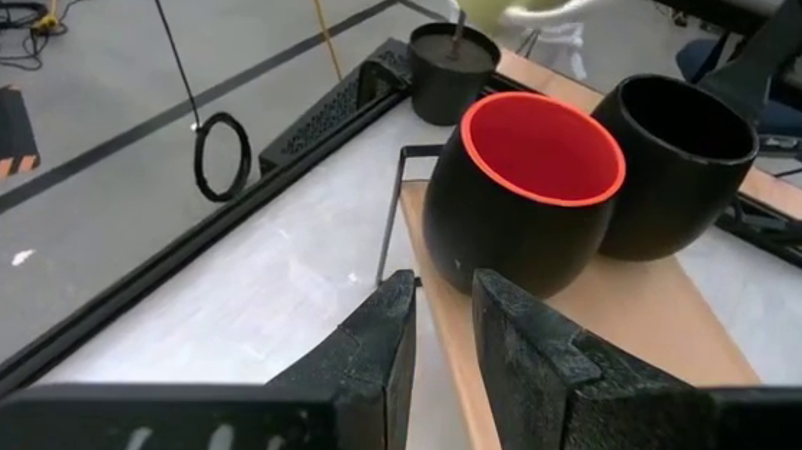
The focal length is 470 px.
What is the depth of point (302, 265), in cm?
47.3
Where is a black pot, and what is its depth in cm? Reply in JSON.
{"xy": [512, 148], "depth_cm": 27.6}
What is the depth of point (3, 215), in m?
1.516
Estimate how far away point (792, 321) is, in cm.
51.7
